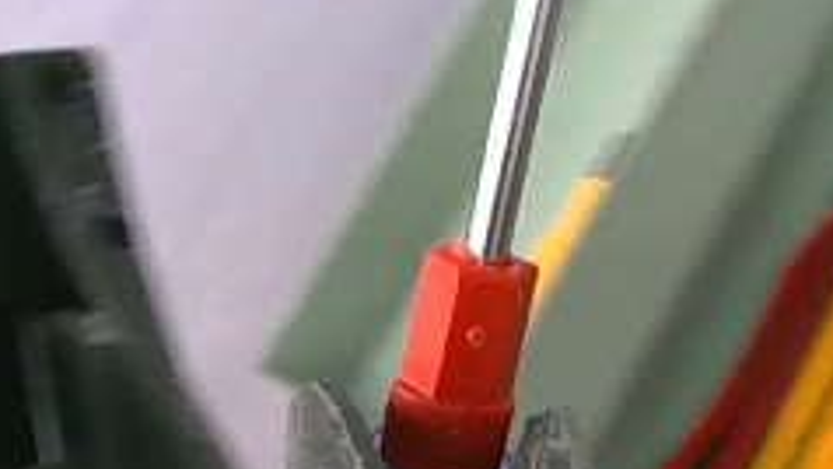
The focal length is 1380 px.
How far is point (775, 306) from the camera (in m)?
0.47
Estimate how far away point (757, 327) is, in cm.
47.1
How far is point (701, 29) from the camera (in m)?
0.42
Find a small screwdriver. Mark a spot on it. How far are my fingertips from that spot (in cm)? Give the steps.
Where the fingertips would meet: at (460, 433), depth ≈ 14.9 cm
Small screwdriver: at (442, 439), depth ≈ 12.8 cm
Ahead = object depth - fingertip depth = 12.8 - 14.9 = -2.1 cm
Right of the fingertips ≈ -0.1 cm
Down from the fingertips ≈ -0.2 cm
Total distance = sqrt(ahead^2 + right^2 + down^2) = sqrt((-2.1)^2 + (-0.1)^2 + (-0.2)^2) = 2.1 cm
